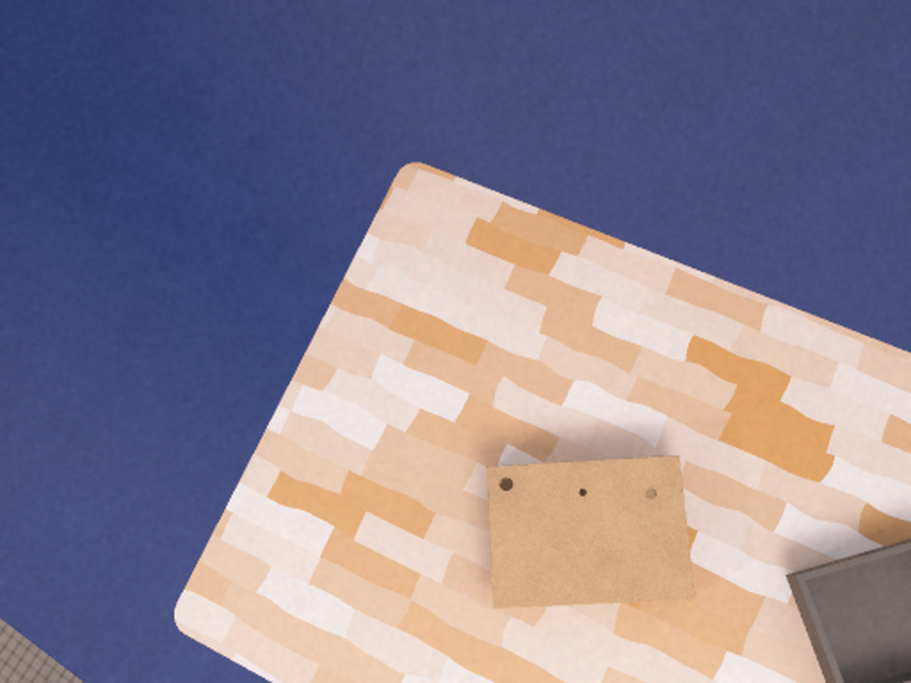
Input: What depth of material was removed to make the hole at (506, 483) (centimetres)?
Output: 0.8 centimeters.
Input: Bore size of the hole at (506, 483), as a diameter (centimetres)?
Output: 0.9 centimeters.
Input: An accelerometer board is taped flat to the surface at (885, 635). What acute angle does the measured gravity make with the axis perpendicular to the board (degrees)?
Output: 0°.
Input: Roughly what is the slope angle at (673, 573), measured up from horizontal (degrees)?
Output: 0°.
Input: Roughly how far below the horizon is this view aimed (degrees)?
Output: 74°.
